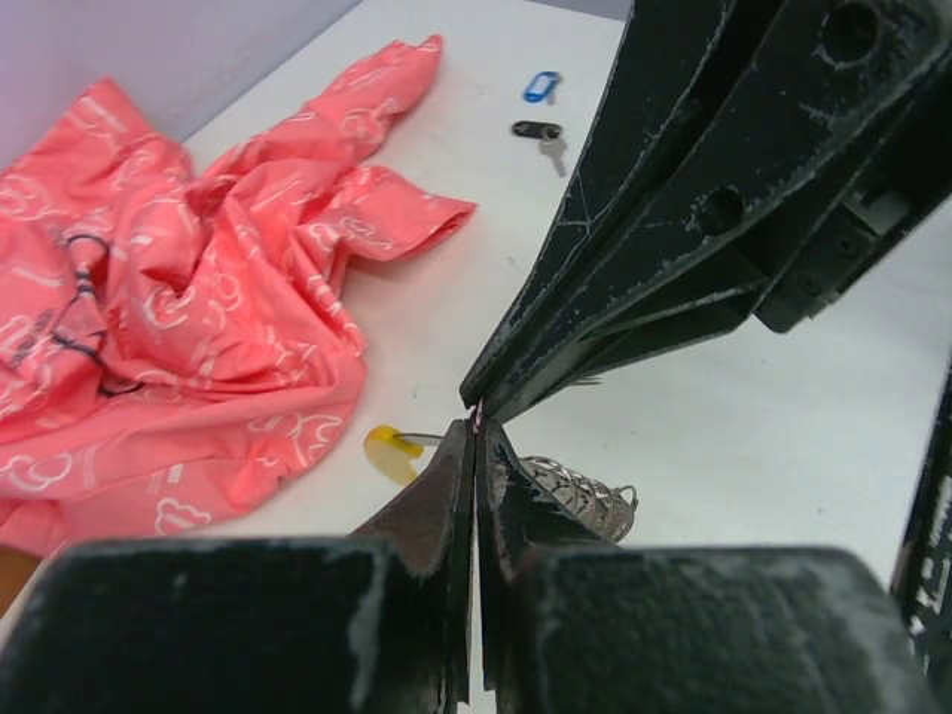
Right or left: which direction should I push the pink cloth near (183, 368) to close its gap with the photo's centre line?
Options: left | right
right
A person stands in front of the camera, facing it. Which of their hands, right or left, is farther from the pink cloth near (183, 368)?
Options: right | left
left
